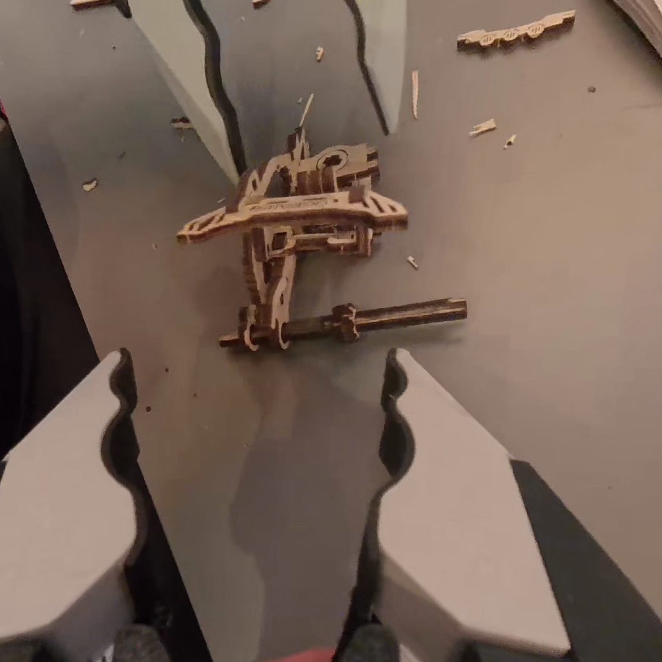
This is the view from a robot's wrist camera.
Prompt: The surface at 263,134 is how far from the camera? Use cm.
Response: Close to 24.2 cm.

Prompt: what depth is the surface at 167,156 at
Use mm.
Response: 261 mm.

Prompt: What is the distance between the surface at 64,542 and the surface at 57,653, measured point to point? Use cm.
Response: I get 1.6 cm.

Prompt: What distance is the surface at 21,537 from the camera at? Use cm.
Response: Somewhere near 6.1 cm.

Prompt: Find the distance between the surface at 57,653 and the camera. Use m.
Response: Close to 0.051 m.

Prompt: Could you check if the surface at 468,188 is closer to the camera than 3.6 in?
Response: no

